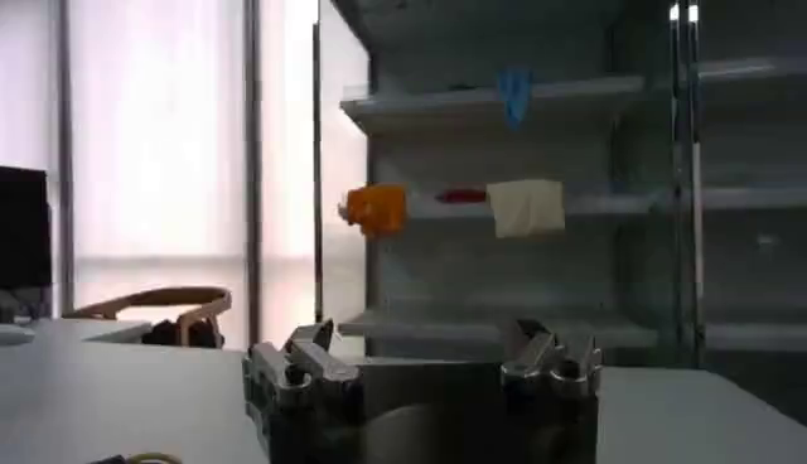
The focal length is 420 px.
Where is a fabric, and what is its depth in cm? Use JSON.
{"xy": [525, 201], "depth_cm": 117.9}
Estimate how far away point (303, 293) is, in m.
2.003
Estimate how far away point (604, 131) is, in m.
1.490
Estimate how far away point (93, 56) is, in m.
2.294
